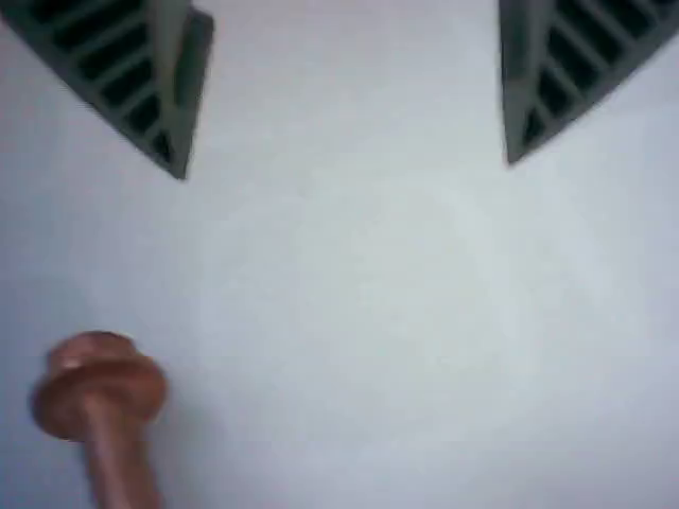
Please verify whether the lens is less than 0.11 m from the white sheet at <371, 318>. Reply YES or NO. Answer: NO
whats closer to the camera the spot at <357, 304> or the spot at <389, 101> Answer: The spot at <389, 101>
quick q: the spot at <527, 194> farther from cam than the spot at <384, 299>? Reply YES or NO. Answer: NO
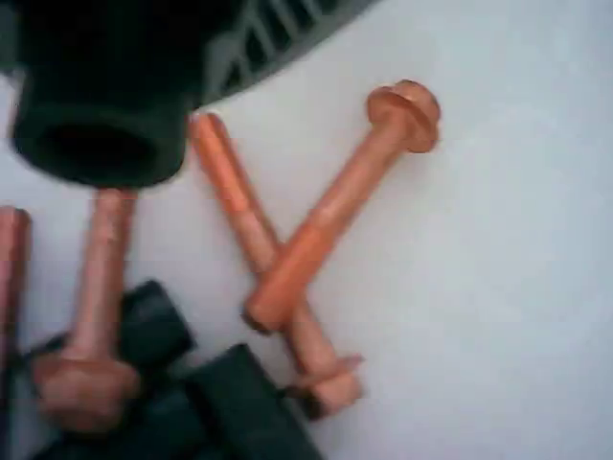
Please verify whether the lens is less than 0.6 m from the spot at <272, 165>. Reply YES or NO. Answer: YES
